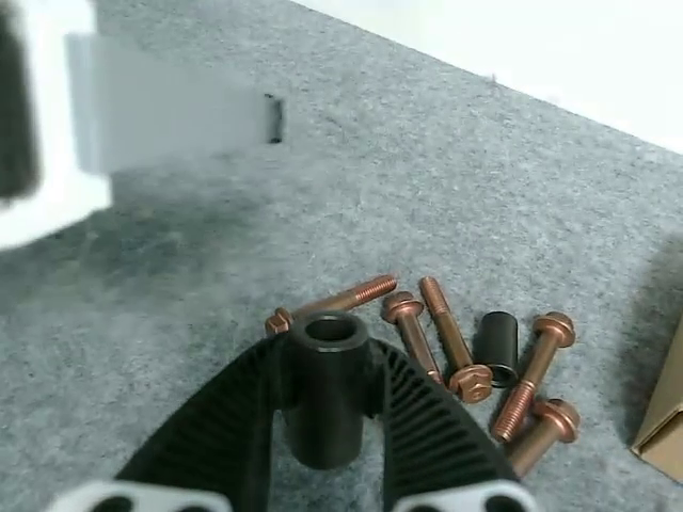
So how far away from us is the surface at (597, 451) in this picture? about 20.4 centimetres
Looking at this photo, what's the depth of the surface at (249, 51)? about 44.9 centimetres
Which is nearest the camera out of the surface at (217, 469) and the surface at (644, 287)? the surface at (217, 469)
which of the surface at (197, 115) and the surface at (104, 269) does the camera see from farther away the surface at (104, 269)
